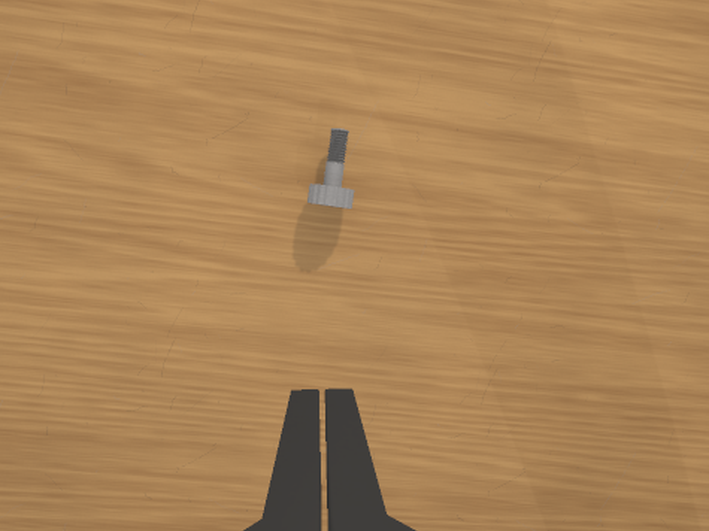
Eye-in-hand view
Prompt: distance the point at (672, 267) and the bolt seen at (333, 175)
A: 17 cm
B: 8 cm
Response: A

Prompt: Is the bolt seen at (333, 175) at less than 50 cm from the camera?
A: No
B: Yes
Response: B

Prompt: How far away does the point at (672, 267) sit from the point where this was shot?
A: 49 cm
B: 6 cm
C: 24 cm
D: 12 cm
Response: C

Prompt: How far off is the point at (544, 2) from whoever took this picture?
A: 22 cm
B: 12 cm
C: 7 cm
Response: A

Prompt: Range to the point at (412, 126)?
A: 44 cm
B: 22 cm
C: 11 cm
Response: B

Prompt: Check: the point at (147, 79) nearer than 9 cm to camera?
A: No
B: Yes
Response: A

